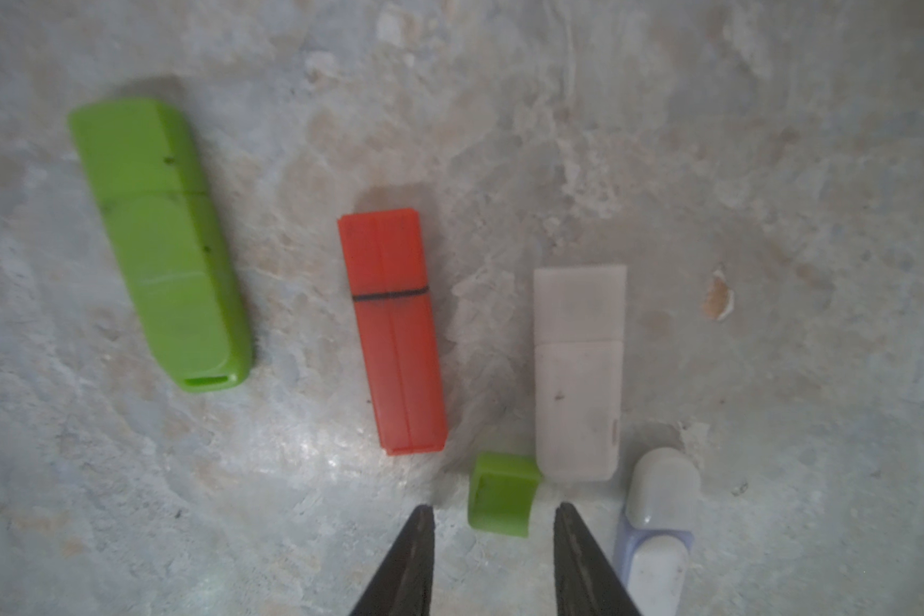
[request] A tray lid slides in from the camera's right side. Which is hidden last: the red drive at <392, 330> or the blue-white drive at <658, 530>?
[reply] the red drive
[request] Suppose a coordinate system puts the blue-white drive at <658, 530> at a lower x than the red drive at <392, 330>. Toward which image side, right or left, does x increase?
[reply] left
